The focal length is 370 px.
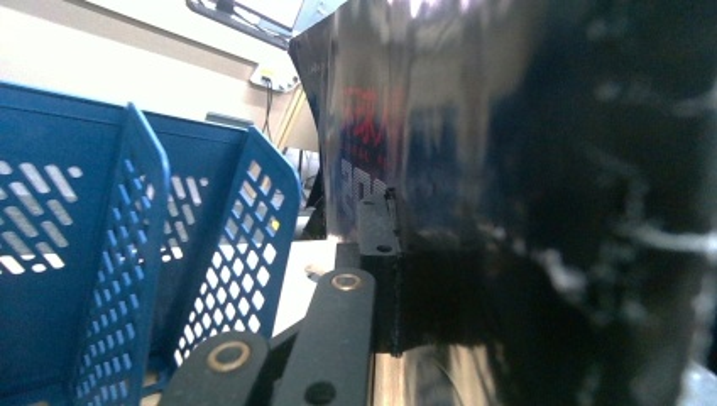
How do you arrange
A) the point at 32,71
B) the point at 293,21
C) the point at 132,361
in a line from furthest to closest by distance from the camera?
the point at 293,21
the point at 32,71
the point at 132,361

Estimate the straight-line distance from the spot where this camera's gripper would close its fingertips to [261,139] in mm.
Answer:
185

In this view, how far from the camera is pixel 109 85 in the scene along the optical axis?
127.3cm

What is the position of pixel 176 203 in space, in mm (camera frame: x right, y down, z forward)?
(-141, 1, 283)

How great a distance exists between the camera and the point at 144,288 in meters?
0.195

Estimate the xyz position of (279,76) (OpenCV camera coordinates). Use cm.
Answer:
(-35.0, -55.7, 161.7)

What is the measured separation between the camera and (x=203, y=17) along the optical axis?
1488 mm

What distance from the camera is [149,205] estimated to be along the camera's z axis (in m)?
0.193

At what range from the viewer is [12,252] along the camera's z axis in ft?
0.758

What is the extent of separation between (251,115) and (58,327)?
1.496 metres

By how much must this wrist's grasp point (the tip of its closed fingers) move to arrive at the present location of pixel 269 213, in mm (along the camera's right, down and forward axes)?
(-73, 0, 148)

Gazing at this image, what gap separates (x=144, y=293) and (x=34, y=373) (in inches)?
7.84

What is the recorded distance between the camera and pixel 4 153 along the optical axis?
0.656ft

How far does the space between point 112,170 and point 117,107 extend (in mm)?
41

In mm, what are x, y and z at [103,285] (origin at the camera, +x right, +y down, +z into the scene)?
(-175, 56, 250)

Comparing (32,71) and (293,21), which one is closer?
(32,71)

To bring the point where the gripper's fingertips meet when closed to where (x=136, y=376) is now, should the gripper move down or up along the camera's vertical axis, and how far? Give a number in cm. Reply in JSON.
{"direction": "down", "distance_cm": 8.9}

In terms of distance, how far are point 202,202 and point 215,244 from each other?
4.0 centimetres

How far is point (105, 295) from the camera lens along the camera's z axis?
24.2 cm

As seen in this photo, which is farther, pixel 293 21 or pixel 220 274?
pixel 293 21

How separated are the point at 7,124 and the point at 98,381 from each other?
0.176m

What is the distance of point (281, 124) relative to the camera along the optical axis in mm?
1787

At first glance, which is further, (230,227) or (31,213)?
(230,227)

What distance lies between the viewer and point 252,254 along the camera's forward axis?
0.926 ft

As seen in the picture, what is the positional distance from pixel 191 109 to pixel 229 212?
1.387 meters

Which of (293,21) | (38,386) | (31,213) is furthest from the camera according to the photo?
(293,21)
